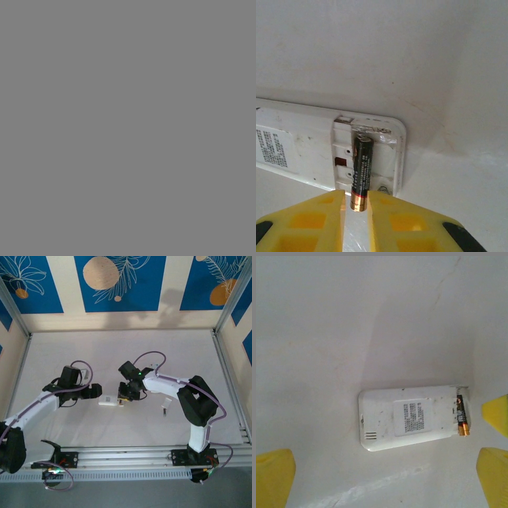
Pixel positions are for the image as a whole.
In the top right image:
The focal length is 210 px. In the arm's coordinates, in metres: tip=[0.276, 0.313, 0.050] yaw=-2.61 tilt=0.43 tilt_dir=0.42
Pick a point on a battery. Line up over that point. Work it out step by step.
Battery: pixel (361, 167)
Where the gripper would land: (373, 173)
Gap right in the picture ≈ -0.006 m
Gap up in the picture ≈ 0.004 m
Picture right, in the arm's axes = (cos(yaw), sin(yaw)) = (cos(-2.61), sin(-2.61)) = (-0.862, -0.507)
Picture up, in the arm's axes = (-sin(yaw), cos(yaw)) = (0.507, -0.862)
Move = gap right · picture right + gap up · picture up = -0.006 · (-0.862, -0.507) + 0.004 · (0.507, -0.862) = (0.007, 0.000) m
Goal = tip + move = (0.276, 0.313) + (0.007, 0.000) = (0.283, 0.313) m
Distance to move = √(0.007² + 0.000²) = 0.007 m
Lined up before moving (within 0.02 m)? 0.007 < 0.02, so yes
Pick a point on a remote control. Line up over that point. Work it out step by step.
Remote control: pixel (307, 147)
Where the gripper would land: (373, 173)
Gap right in the picture ≈ -0.039 m
Gap up in the picture ≈ 0.009 m
Picture right, in the arm's axes = (cos(yaw), sin(yaw)) = (cos(-2.61), sin(-2.61)) = (-0.862, -0.507)
Picture up, in the arm's axes = (-sin(yaw), cos(yaw)) = (0.507, -0.862)
Move = gap right · picture right + gap up · picture up = -0.039 · (-0.862, -0.507) + 0.009 · (0.507, -0.862) = (0.038, 0.012) m
Goal = tip + move = (0.276, 0.313) + (0.038, 0.012) = (0.314, 0.325) m
Distance to move = √(0.038² + 0.012²) = 0.040 m
Lined up before moving (within 0.02 m)? 0.040 ≥ 0.02, so no
